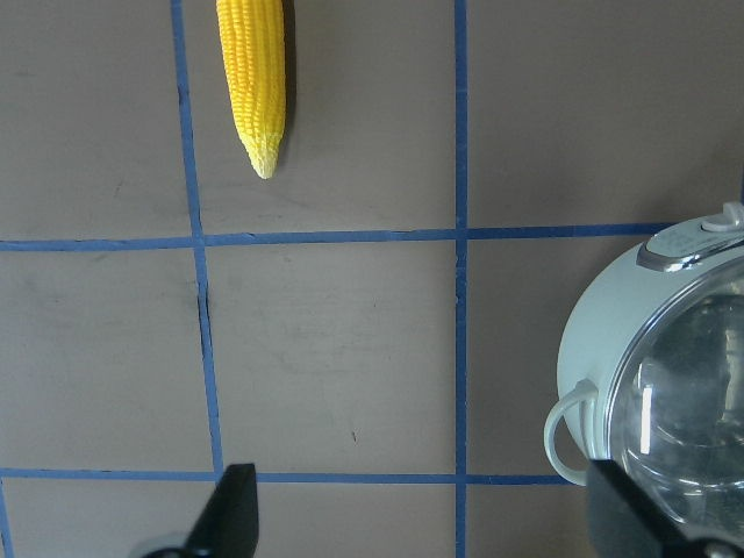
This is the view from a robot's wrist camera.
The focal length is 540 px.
How far must the arm move sideways so the gripper is aligned with the corn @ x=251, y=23?
A: 11 cm to the right
B: 11 cm to the left

B

How far forward along the approach axis does the corn sit relative to the gripper's fingertips?
A: 41 cm
B: 28 cm

B

Vertical misalignment, gripper frame, to the corn: how much and which way?
A: 23 cm up
B: 23 cm down

A

